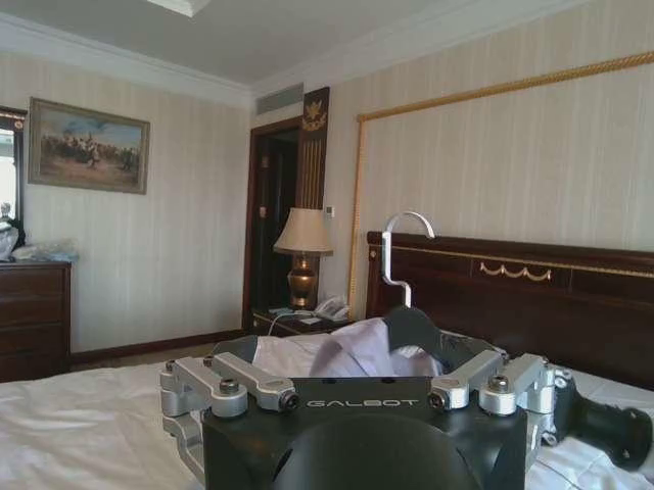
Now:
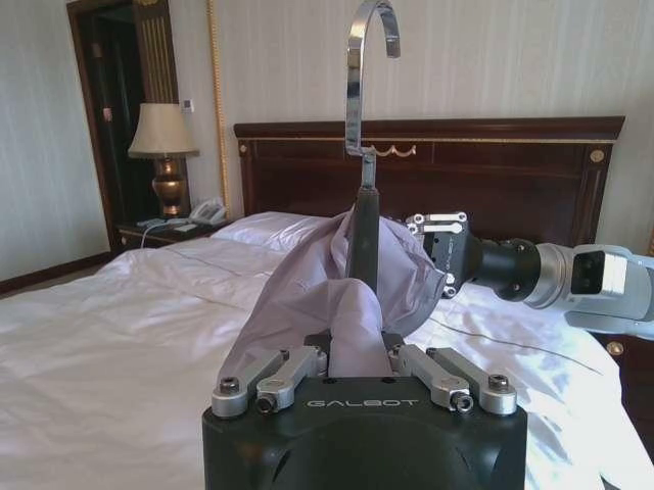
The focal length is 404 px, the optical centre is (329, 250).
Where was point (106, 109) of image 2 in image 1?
[262, 208]
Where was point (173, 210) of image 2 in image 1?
[301, 302]
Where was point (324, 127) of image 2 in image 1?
[453, 242]
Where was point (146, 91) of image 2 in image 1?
[297, 197]
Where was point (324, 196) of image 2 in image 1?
[447, 309]
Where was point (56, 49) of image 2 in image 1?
[236, 161]
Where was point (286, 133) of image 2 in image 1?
[415, 244]
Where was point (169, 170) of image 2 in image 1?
[304, 266]
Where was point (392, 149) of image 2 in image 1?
[525, 271]
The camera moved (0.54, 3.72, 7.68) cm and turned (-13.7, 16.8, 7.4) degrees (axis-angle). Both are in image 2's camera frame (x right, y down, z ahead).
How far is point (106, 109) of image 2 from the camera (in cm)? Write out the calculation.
Match in image 1: (262, 208)
Lens distortion: small
Without the rotation = (262, 208) rotated by (13.7, -16.8, -7.4) degrees = (109, 115)
Disparity in y = 115 − 109 = 6 px, too small to triangulate
Depth by eye ≈ 337.4 cm
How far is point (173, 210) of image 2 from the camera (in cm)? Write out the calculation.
Match in image 1: (301, 302)
Lens distortion: small
Without the rotation = (301, 302) rotated by (13.7, -16.8, -7.4) degrees = (177, 216)
Disparity in y = 216 − 210 = 6 px, too small to triangulate
Depth by eye ≈ 270.7 cm
